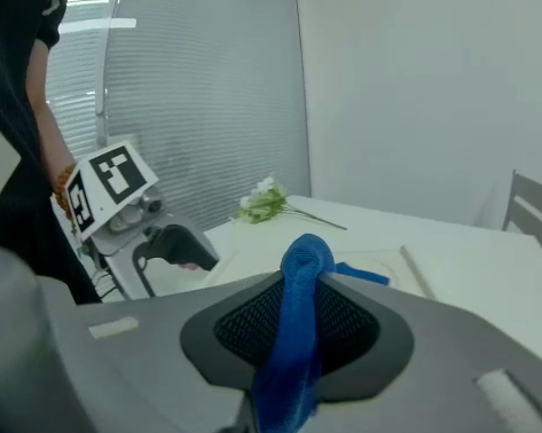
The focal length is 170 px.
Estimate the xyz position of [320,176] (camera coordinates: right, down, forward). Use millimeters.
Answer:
(338, -272, 1140)

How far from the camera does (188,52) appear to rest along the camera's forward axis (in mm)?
539

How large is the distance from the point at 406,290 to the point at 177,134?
829 mm

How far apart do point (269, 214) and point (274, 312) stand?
43.1 cm

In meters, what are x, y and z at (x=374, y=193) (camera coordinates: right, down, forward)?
(0.648, -0.136, 0.960)

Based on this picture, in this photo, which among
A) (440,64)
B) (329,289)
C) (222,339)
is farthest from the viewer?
(440,64)

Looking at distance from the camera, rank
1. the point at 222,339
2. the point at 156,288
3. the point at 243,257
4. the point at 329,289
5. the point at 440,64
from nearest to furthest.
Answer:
the point at 222,339 < the point at 329,289 < the point at 243,257 < the point at 156,288 < the point at 440,64

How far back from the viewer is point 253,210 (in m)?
0.505

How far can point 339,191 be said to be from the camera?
1.093 m

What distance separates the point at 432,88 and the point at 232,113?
111.5 centimetres

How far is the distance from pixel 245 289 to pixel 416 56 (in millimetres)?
1294

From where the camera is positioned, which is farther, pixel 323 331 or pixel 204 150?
pixel 204 150

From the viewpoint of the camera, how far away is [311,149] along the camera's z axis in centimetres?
110.5

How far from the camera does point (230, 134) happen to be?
774 mm

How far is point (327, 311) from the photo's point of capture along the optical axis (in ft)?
0.284

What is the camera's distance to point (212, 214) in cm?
81.7

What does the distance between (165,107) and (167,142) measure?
0.146 meters

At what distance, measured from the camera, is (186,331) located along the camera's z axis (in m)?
0.051

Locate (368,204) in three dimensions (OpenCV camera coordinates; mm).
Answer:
(628, -65, 1007)

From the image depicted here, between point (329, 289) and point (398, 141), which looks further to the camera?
point (398, 141)

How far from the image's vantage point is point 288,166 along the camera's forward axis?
1.031 m

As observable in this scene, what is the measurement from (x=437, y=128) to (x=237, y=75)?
1.130 meters

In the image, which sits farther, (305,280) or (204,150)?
(204,150)
